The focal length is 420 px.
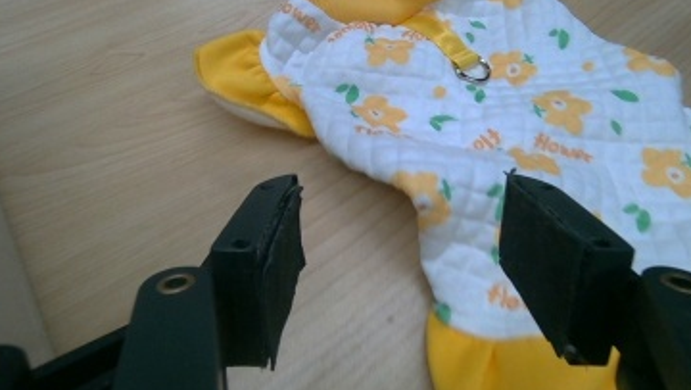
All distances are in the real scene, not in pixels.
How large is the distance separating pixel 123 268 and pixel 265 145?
86 mm

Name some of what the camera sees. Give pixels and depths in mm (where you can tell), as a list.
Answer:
- small metal ring [475,70]
- sleeve [235,72]: 205 mm
- dress [528,116]: 206 mm

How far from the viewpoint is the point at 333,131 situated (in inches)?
7.48

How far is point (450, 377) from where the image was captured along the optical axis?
148mm

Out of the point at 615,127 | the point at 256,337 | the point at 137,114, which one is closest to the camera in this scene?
the point at 256,337

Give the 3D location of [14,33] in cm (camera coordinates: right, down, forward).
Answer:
(-21.1, -10.3, 26.8)

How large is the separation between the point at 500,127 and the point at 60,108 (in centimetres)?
23.6

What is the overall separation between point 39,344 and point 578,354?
0.556 feet

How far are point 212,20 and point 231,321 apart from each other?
10.04 inches

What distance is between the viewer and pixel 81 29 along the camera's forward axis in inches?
10.64

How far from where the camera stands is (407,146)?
0.177 m

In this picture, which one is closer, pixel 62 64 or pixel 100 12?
pixel 62 64

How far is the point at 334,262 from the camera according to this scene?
7.13 inches

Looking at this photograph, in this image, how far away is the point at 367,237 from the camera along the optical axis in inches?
7.38

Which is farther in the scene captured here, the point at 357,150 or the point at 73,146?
the point at 73,146

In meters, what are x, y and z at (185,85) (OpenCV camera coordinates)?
(-0.092, -0.063, 0.242)

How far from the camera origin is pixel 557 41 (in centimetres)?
24.5

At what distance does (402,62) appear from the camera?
21.9 centimetres
